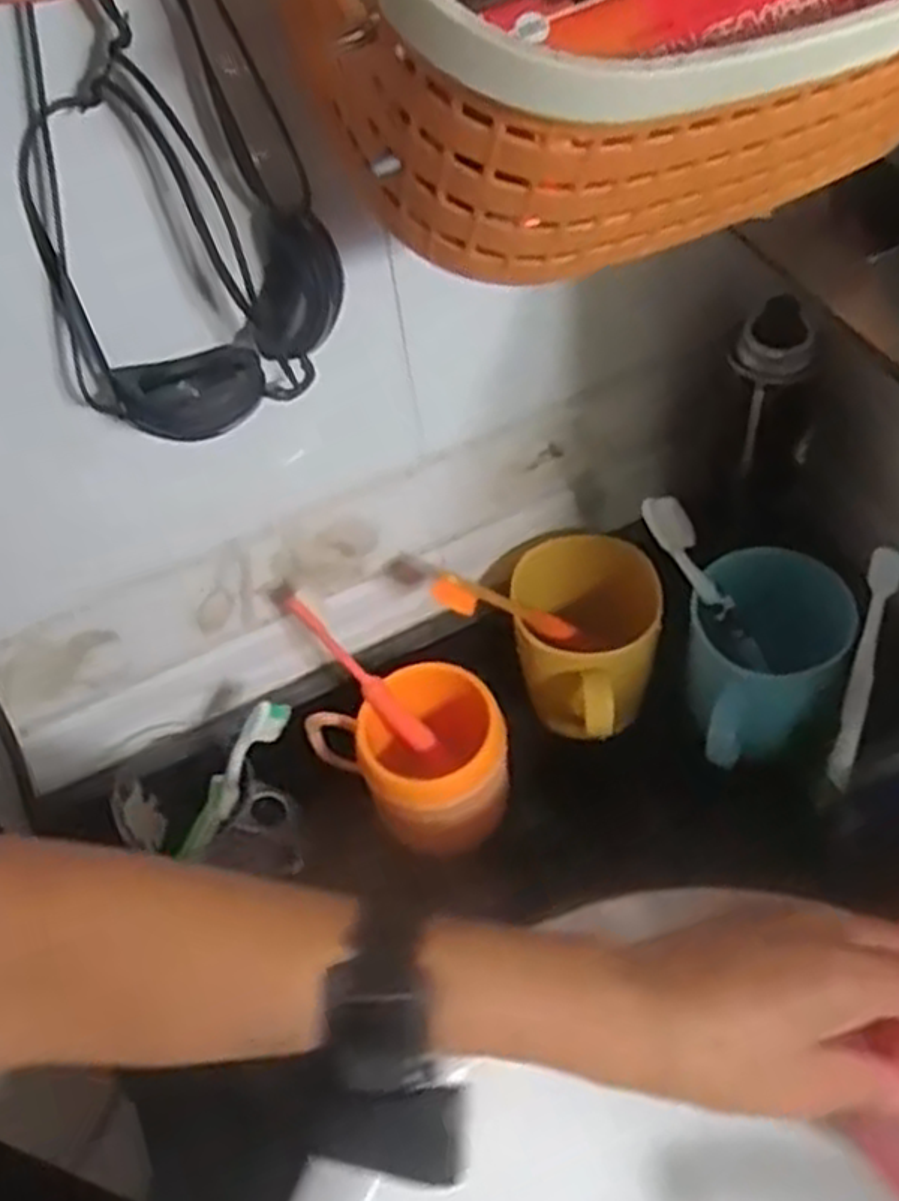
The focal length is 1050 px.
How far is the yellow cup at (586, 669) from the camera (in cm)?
60.4
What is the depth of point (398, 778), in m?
0.54
